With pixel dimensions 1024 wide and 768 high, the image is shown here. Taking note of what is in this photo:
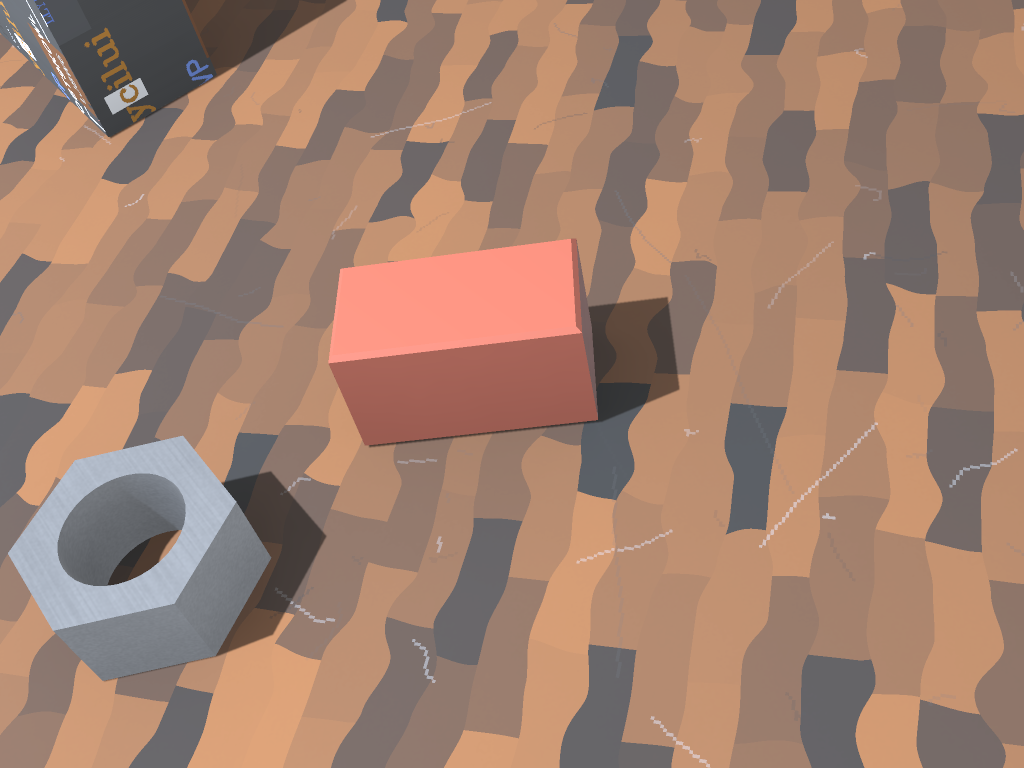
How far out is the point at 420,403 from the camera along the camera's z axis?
0.768 ft

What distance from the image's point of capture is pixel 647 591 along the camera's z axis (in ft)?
0.697

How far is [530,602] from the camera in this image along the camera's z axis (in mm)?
215

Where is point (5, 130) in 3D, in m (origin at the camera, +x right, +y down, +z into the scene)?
(-0.152, -0.076, 0.348)

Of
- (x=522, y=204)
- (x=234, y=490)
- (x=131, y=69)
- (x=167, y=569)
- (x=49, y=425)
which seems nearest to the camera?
(x=167, y=569)

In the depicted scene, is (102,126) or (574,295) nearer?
(574,295)

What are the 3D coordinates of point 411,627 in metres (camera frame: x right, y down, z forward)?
(-0.019, 0.045, 0.216)

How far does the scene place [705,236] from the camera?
269 millimetres

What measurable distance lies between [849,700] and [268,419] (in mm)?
134

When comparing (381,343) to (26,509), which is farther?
(26,509)

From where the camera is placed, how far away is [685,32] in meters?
0.321

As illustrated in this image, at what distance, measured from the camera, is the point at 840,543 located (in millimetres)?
212

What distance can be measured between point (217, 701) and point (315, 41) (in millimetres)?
213

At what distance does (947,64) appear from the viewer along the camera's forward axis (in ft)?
0.963

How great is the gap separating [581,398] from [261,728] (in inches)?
3.43

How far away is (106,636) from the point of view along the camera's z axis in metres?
0.208

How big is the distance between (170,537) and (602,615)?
0.302ft
